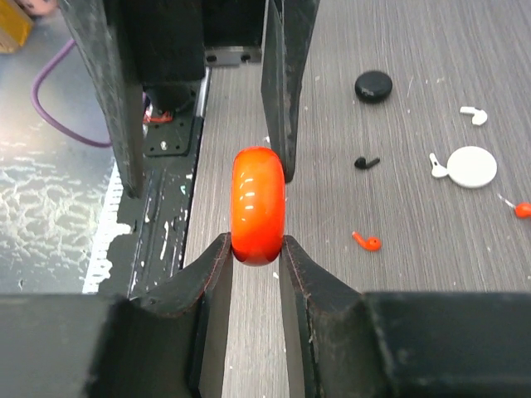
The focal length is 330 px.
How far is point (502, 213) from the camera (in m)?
0.353
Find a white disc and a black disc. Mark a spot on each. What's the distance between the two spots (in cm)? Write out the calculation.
White disc: at (473, 167), depth ~ 36.4 cm
Black disc: at (373, 86), depth ~ 42.9 cm
Gap across the image ~ 14.6 cm
Depth gap = 42.9 - 36.4 = 6.5 cm
Total distance = sqrt(gap across the image**2 + depth gap**2) = sqrt(14.6**2 + 6.5**2) = 16.0 cm
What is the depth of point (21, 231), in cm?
46.2
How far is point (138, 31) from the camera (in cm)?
15.6
